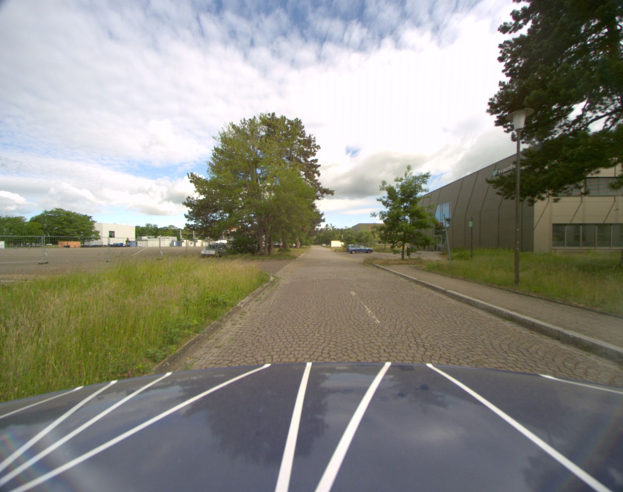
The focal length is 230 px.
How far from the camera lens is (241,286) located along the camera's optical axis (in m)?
7.50

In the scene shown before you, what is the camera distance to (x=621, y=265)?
1081 cm

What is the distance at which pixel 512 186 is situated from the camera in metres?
11.4

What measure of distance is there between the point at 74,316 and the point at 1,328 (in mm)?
746

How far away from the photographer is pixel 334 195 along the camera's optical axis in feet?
115

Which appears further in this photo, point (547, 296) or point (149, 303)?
point (547, 296)

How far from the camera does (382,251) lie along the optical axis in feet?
136

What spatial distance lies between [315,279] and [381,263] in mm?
7845

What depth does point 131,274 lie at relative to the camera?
6548 millimetres

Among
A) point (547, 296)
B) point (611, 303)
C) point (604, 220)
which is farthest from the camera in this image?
point (604, 220)

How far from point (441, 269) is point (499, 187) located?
523cm

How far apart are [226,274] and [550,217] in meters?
27.3

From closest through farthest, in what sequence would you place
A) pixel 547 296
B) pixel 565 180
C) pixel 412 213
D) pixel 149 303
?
pixel 149 303, pixel 547 296, pixel 565 180, pixel 412 213

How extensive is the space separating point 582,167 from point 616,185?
5.26ft

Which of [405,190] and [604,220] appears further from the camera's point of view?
[604,220]

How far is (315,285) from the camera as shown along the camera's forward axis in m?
9.45

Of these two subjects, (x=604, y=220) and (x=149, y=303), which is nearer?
(x=149, y=303)

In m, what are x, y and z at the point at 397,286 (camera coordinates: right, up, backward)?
(3.49, -1.65, -9.51)

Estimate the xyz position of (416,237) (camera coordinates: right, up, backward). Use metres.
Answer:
(7.98, 0.60, -17.79)

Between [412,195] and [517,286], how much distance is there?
1200 cm

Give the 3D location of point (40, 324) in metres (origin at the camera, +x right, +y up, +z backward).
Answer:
(-3.90, -1.13, -3.33)

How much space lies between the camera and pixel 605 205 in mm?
20531

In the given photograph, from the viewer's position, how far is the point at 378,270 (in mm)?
15287
